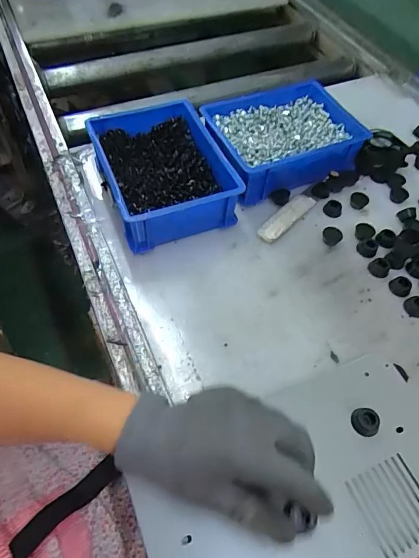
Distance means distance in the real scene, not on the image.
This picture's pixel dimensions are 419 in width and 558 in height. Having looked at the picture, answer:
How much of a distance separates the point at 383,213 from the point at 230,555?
439 mm

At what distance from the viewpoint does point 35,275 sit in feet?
4.691

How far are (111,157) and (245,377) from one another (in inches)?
12.90

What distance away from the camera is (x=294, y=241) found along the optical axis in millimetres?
501

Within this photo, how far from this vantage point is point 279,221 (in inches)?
20.11

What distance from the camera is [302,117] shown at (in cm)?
58.9

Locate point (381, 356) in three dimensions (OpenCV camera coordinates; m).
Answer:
(0.179, 0.081, 0.406)

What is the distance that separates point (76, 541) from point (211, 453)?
23.0cm

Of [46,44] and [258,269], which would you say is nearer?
[258,269]

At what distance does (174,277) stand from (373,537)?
1.026 feet

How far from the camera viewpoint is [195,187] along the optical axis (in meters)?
0.506

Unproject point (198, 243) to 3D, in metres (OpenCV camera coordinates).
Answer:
(-0.013, -0.045, 0.496)

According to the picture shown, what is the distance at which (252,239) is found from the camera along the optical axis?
0.499 metres

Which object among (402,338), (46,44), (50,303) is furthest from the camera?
(50,303)

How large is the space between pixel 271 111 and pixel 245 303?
31.8 centimetres

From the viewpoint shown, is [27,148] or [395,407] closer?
[395,407]

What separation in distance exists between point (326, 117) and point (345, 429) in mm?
444

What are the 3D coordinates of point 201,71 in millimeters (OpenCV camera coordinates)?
(-16, -449, 841)

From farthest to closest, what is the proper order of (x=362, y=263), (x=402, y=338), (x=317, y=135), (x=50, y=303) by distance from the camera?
(x=50, y=303), (x=317, y=135), (x=362, y=263), (x=402, y=338)

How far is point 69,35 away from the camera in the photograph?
81.9 cm

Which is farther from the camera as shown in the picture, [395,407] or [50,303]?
[50,303]

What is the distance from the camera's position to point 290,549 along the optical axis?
30.6cm

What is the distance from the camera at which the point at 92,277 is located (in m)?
0.454
